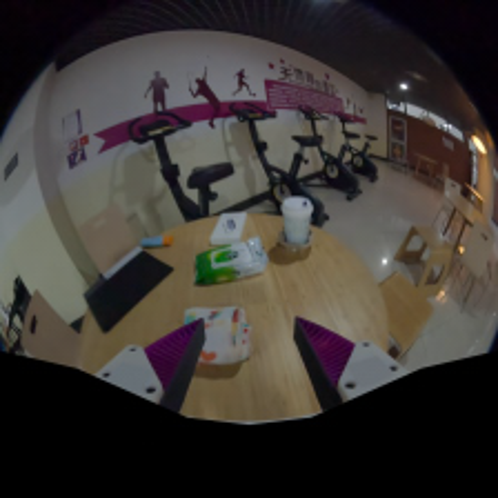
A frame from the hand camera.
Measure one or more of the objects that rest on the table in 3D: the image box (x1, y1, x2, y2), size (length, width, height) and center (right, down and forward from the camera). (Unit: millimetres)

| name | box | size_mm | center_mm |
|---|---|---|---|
| patterned cloth pouch | [185, 307, 251, 365] | [149, 132, 70] | [-73, 176, 367] |

